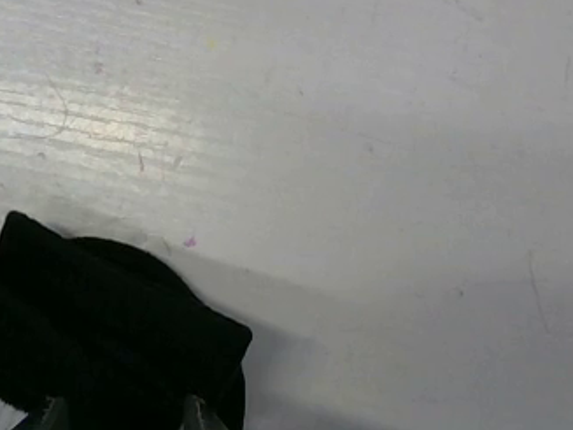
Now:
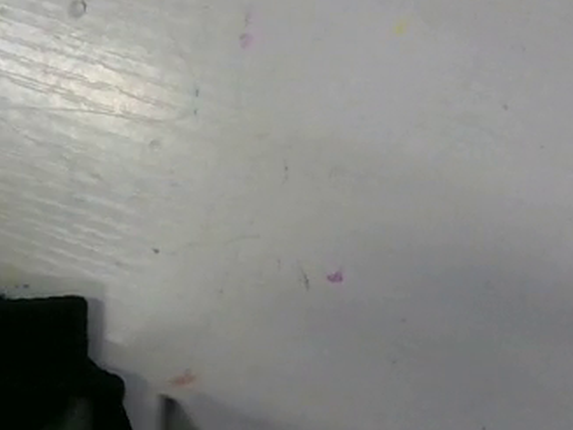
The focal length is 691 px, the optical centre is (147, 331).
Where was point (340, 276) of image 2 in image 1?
[193, 241]
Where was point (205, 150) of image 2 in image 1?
[79, 155]
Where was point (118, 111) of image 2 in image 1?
[11, 133]
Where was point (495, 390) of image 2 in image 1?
[328, 320]
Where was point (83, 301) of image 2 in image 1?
moved
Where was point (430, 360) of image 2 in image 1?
[273, 301]
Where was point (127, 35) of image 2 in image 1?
[11, 76]
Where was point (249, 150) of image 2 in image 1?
[111, 151]
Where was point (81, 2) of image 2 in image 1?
out of view
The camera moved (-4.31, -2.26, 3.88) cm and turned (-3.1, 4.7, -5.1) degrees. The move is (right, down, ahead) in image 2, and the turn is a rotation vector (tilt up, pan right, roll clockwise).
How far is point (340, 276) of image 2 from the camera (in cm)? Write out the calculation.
Match in image 1: (193, 241)
Lens distortion: small
Without the rotation = (193, 241) rotated by (3.1, -4.7, 5.1) degrees = (146, 205)
Parallax in x = 146 - 340 = -194 px
Pixels from centre = 146 - 147 = -1 px
Depth = (focal length * move right - pixels from centre * move ahead) / parallax = (691 * (-4.31) - (-1) * 3.88) / (-194) = (-2978.21 - (-3.88)) / (-194) = -2974.33 / (-194) = 15.3 cm
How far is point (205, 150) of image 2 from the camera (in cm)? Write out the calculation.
Match in image 1: (79, 155)
Lens distortion: small
Without the rotation = (79, 155) rotated by (3.1, -4.7, 5.1) degrees = (38, 104)
Parallax in x = 38 - 205 = -167 px
Pixels from centre = 38 - 147 = -109 px
Depth = (focal length * move right - pixels from centre * move ahead) / parallax = (691 * (-4.31) - (-109) * 3.88) / (-167) = (-2978.21 - (-422.92)) / (-167) = -2555.29 / (-167) = 15.3 cm
